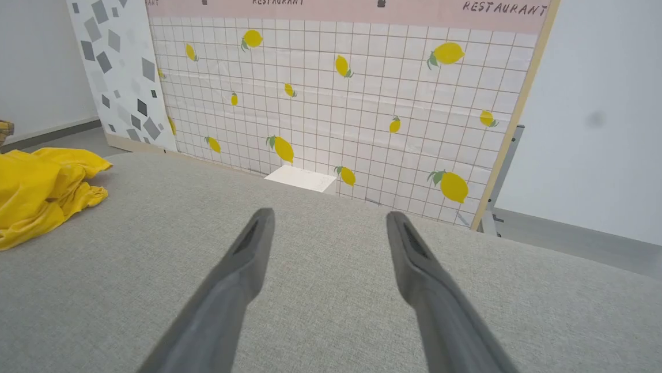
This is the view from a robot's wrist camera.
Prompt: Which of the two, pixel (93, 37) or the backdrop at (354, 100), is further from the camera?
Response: pixel (93, 37)

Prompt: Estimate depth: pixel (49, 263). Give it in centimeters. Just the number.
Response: 27.5

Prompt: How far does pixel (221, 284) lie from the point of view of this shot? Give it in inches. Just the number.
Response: 2.8

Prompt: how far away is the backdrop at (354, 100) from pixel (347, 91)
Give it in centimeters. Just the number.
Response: 3.3

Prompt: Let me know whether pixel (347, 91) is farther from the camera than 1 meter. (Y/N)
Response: N

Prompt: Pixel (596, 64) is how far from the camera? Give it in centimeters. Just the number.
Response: 74.1

